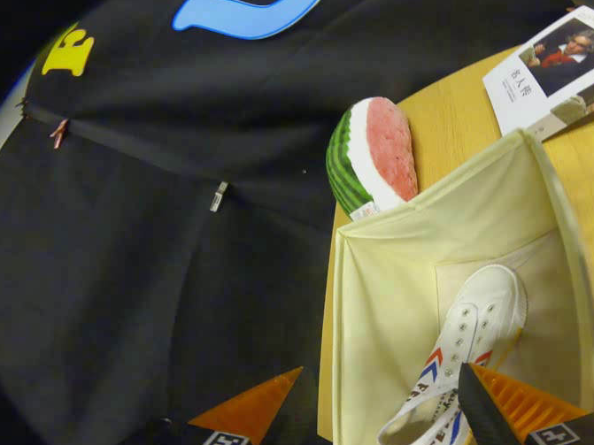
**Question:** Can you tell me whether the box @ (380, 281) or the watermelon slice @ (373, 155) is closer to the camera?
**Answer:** Looks like the box.

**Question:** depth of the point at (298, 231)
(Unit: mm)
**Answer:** About 1127 mm from the camera.

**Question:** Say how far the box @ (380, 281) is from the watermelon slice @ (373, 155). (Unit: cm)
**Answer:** Approximately 22 cm.

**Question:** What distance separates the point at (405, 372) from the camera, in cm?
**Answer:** The point at (405, 372) sits about 26 cm away.

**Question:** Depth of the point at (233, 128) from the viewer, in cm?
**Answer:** The point at (233, 128) sits about 86 cm away.

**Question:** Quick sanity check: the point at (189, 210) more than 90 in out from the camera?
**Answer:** No.

